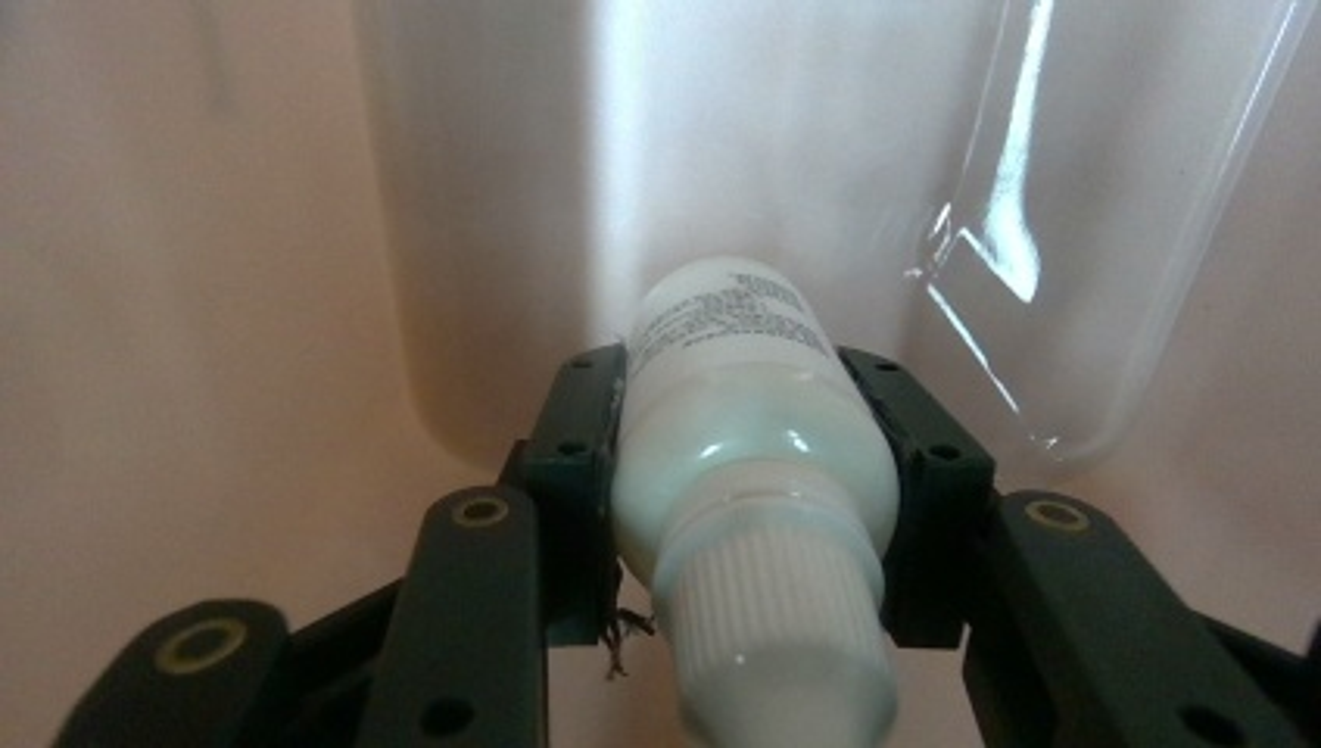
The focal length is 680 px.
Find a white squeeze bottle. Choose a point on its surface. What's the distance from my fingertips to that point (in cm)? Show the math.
Where the fingertips would meet: pixel (713, 413), depth ~ 11.2 cm
White squeeze bottle: pixel (755, 500), depth ~ 6.7 cm
Forward = object depth - fingertip depth = 6.7 - 11.2 = -4.5 cm
Right of the fingertips ~ 0.1 cm
Down from the fingertips ~ 0.6 cm
Total distance = sqrt(forward**2 + right**2 + down**2) = sqrt((-4.5)**2 + 0.1**2 + 0.6**2) = 4.5 cm
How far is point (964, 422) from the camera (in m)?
0.136
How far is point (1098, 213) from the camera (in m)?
0.115
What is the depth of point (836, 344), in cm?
12.9
